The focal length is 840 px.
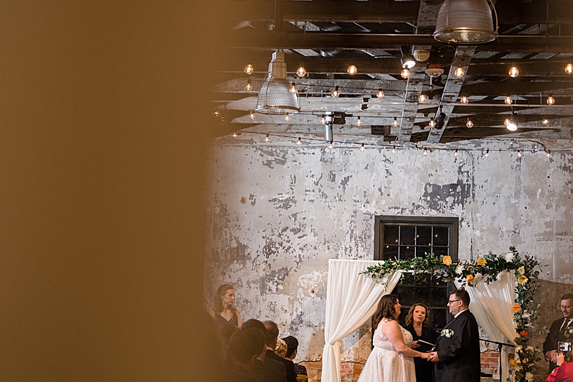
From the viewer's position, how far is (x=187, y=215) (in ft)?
7.48

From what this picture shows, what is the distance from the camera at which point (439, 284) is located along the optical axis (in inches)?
445

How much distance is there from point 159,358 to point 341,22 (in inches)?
199

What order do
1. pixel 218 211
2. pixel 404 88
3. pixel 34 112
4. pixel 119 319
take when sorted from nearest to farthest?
pixel 34 112, pixel 119 319, pixel 404 88, pixel 218 211

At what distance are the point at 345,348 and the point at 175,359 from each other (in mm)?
9418

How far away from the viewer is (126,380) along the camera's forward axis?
1745mm

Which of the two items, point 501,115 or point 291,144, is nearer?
point 501,115

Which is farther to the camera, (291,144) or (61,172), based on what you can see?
(291,144)

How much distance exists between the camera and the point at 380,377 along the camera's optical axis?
8.58m

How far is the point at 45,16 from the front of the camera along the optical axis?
1344 mm

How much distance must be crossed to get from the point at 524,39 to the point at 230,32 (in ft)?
7.45

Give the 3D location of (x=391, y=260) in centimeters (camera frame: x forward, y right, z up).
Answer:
(1073, 134, -88)

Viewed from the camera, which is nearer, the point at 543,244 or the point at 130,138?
the point at 130,138

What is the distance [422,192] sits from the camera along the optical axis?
38.5 feet

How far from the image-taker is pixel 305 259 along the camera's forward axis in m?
11.8

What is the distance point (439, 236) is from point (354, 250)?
3.93 feet

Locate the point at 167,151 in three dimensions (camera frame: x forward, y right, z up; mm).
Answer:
(1986, -282, 94)

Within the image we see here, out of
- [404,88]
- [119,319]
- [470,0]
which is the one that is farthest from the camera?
[404,88]

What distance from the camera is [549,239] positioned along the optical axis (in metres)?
11.4

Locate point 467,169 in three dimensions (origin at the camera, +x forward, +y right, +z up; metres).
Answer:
(11.69, 2.52, 0.30)

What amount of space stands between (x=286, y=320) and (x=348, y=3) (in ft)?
21.4

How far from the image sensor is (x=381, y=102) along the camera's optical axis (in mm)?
8884

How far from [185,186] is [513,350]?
348 inches
